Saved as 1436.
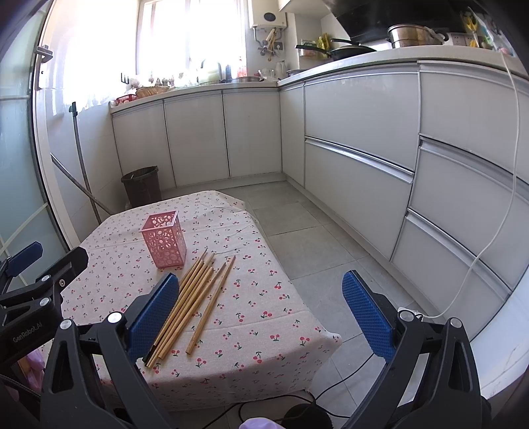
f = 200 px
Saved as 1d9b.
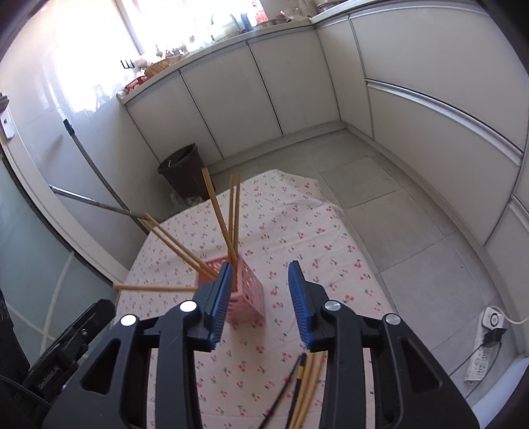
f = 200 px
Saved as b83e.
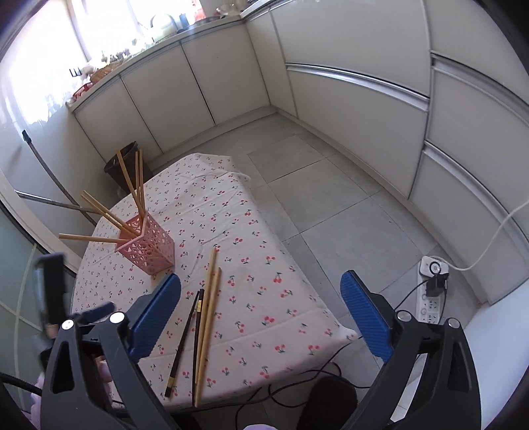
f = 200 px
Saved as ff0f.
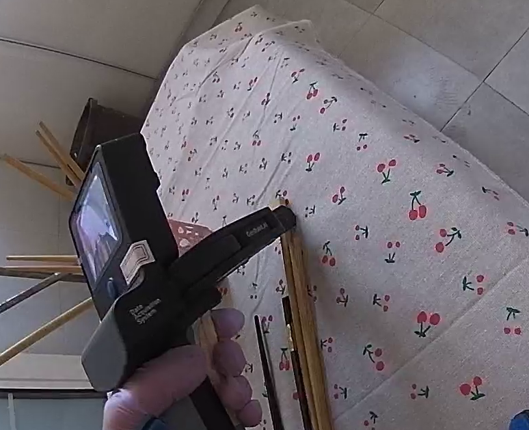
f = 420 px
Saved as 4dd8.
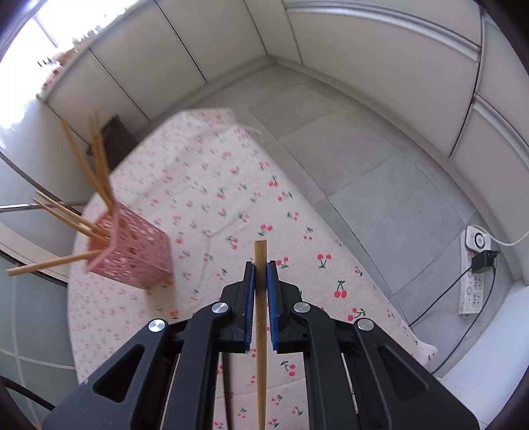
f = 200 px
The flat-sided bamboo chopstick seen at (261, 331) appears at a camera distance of 11.4 cm.
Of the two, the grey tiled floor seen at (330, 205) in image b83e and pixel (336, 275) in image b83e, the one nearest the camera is pixel (336, 275) in image b83e.
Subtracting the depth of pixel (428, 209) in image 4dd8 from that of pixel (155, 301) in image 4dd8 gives -15.6 cm.
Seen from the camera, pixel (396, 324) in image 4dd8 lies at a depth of 14.4 cm.
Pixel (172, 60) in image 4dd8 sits 76.1 cm from the camera.
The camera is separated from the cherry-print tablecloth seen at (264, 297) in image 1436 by 33.4 cm.
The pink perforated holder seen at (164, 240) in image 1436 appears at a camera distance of 37.8 cm.
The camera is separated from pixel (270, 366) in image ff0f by 31.0 cm.
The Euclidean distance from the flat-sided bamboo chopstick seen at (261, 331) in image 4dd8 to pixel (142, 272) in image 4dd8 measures 18.3 cm.
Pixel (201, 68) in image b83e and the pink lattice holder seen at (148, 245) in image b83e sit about 113.8 cm from each other.
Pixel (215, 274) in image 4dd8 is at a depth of 22.9 cm.
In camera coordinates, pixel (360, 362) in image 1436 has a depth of 39.6 cm.
